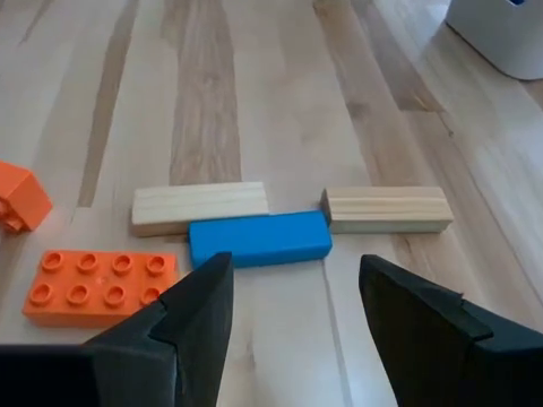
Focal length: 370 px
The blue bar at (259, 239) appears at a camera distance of 0.196 metres.
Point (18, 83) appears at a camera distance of 0.273 metres.
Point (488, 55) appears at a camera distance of 0.353 metres.
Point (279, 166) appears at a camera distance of 0.248 metres.
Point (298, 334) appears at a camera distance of 0.183 metres.
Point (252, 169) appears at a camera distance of 0.245 metres.
